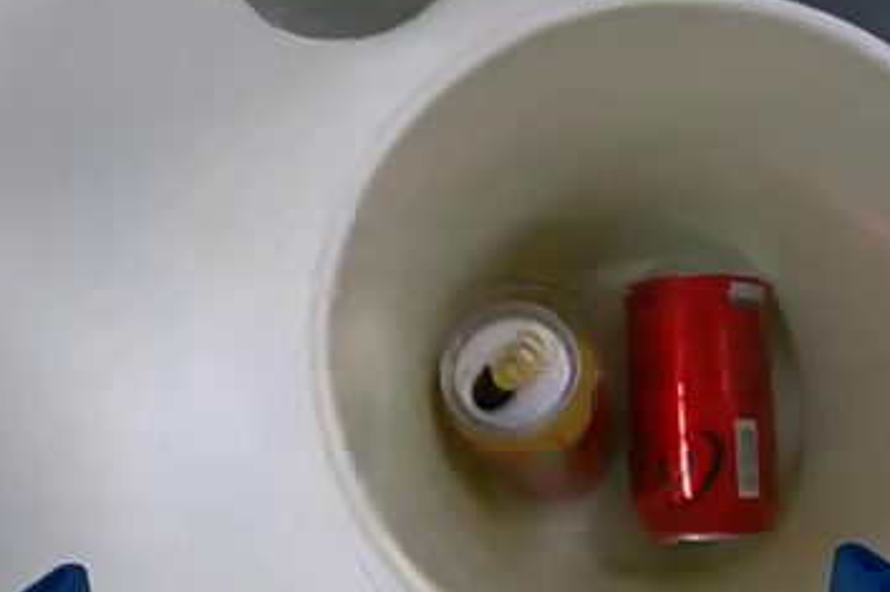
Question: Next: overall length of the red can at 702,404. (Unit: m) Roughly is fine. Digits only.
Answer: 0.11

Question: For my lab report, what is the width of the red can at 702,404? (Unit: m) Roughly is fine. Digits only.
Answer: 0.06

Question: In this picture, how far from the camera is the red can at 702,404? (Unit: m) Roughly is fine. Digits only.
Answer: 0.42

